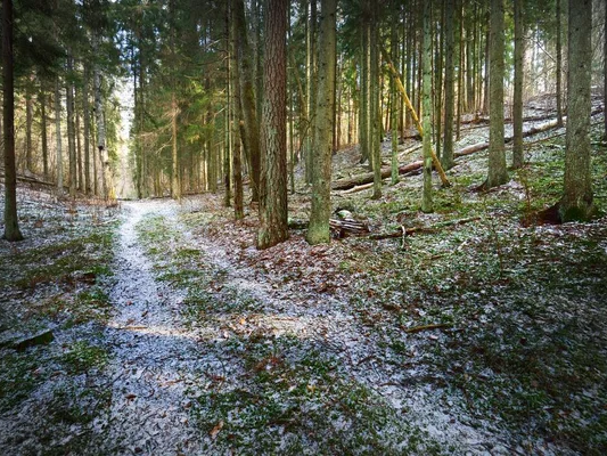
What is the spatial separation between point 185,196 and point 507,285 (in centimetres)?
2331

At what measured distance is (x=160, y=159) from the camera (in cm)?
3035

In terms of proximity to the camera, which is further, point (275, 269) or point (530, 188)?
point (530, 188)

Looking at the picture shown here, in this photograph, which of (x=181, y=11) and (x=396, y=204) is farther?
(x=181, y=11)

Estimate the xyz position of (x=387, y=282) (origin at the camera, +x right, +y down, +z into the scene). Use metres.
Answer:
(1.46, 0.95, 5.44)

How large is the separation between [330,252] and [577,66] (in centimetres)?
572

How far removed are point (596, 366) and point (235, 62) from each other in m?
12.6

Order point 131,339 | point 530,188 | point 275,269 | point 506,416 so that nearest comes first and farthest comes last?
point 506,416 → point 131,339 → point 275,269 → point 530,188

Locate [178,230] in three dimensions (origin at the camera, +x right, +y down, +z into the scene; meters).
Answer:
(-4.63, 0.11, 11.27)

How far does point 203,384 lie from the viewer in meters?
3.28

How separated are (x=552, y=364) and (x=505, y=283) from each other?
1642 millimetres

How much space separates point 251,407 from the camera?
2.97 meters

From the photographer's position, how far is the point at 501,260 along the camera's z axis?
536 cm

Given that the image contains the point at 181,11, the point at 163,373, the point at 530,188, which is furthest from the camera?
the point at 181,11

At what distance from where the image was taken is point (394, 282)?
542 centimetres

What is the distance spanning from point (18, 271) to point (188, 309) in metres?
4.56

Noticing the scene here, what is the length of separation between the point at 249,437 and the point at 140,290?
4.25 m

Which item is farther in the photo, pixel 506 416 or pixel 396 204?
pixel 396 204

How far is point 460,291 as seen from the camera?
4833mm

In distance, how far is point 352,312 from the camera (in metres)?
4.69

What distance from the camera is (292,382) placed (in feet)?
10.9

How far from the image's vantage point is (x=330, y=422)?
9.22 feet

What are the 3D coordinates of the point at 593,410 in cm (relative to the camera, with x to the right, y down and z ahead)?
(252, 159, 277)
